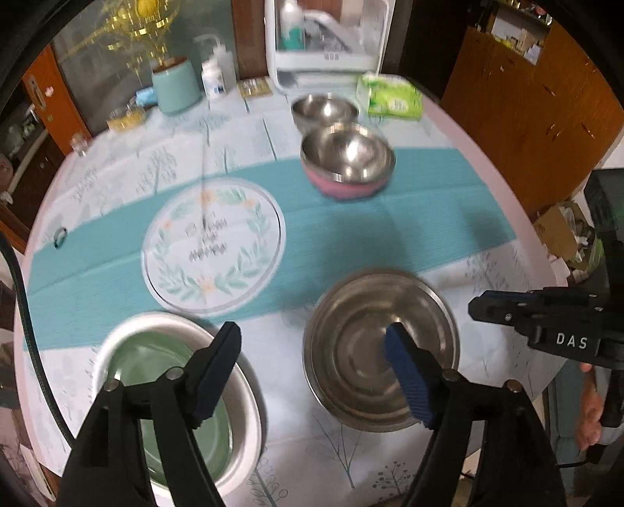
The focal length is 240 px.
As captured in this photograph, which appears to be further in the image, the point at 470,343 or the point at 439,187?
the point at 439,187

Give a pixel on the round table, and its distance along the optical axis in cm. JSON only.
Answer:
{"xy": [410, 218], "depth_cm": 30.7}

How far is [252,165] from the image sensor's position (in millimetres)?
339

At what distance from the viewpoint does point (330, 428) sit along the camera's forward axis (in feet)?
0.653

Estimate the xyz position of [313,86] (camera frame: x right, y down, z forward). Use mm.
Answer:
(8, -405, 440)

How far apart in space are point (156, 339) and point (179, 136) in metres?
0.394

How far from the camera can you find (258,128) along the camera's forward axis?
1.257ft

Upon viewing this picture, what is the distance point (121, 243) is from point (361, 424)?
0.379 metres

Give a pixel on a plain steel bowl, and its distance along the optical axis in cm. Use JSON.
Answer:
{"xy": [324, 107], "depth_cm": 34.8}

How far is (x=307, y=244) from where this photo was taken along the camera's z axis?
0.284 metres

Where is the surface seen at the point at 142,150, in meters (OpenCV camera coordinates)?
(-0.349, -0.234, 0.366)

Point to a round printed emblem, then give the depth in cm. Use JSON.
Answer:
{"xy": [213, 246], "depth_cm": 27.9}

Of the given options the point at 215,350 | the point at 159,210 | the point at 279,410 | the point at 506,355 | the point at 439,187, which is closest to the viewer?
the point at 215,350

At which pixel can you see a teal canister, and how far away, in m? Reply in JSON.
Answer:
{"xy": [176, 86], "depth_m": 0.362}

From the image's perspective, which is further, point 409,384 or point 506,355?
point 506,355

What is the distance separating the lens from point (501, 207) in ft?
1.091

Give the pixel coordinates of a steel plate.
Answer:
(380,347)

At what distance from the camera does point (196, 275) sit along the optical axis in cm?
26.1

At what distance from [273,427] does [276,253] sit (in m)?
0.193

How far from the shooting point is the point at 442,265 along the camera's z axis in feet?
0.914

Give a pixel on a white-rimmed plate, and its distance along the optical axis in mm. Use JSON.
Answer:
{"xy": [211, 440], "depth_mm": 180}

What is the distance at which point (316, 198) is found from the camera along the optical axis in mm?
314

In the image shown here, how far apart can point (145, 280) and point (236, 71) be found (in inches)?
23.87
